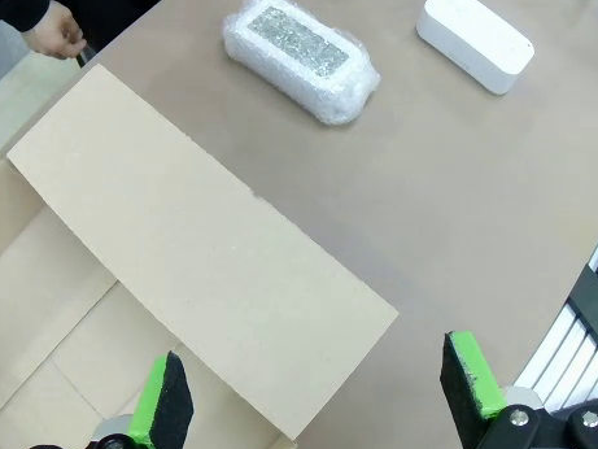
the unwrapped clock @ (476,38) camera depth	47.6 centimetres
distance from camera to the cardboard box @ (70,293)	43.7 centimetres
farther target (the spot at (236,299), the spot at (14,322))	The spot at (14,322)
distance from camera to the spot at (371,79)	46.9 centimetres
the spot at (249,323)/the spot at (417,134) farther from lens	The spot at (417,134)
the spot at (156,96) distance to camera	50.0 centimetres
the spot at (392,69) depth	51.6 centimetres
